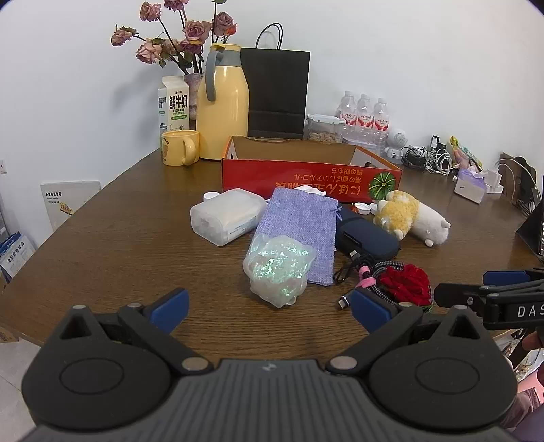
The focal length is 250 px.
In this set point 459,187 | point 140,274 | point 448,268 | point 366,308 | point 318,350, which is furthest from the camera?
point 459,187

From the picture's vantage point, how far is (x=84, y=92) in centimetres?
71.0

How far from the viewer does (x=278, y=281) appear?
20.7cm

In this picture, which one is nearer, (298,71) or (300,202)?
(300,202)

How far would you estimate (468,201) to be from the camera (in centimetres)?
56.9

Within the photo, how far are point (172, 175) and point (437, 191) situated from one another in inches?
27.36

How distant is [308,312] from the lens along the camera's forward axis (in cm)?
22.9

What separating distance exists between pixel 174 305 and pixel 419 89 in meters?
1.06

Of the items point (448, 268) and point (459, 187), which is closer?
point (448, 268)

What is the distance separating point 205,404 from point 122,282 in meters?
0.24

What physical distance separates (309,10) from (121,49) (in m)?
0.69

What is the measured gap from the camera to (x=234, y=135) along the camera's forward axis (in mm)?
622

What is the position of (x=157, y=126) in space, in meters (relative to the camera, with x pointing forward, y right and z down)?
(0.817, -0.416, -0.369)

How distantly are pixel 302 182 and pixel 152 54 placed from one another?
0.53 meters

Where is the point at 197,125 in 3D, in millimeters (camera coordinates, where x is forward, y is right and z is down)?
(613, -192, -268)

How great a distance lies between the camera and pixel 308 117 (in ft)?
2.34

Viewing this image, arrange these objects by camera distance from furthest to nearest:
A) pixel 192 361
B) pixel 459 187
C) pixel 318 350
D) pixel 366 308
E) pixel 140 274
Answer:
pixel 459 187 → pixel 140 274 → pixel 318 350 → pixel 366 308 → pixel 192 361

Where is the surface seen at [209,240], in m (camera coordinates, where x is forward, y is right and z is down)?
(0.314, -0.076, 0.017)

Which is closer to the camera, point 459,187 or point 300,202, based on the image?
point 300,202

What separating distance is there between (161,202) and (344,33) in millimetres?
812

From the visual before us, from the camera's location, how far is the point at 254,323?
21.4 centimetres

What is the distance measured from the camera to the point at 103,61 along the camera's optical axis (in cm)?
66.1

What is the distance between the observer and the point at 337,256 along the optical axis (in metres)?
0.31
